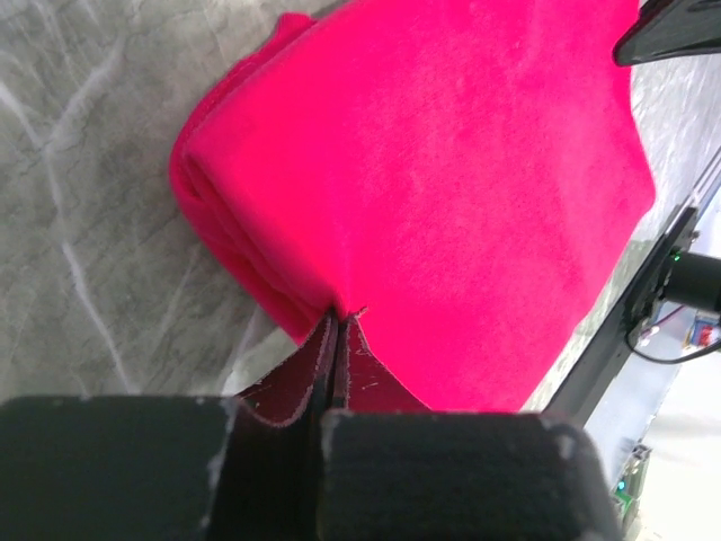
Q1. For point (546,80) and point (601,108), which is farther from the camera?
A1. point (601,108)

Q2. Tell me the distance from the viewpoint to point (277,94).
A2. around 121 mm

Q3. Which is nearest the camera out of point (237,87) and point (385,212)?
A3. point (237,87)

Q4. what is distance of point (314,319) to the camera
A4. around 147 mm

Q5. Say the depth of point (254,106).
A5. around 118 mm

Q6. How far do you reckon point (237,87) is from point (385,212)?
A6. around 64 mm

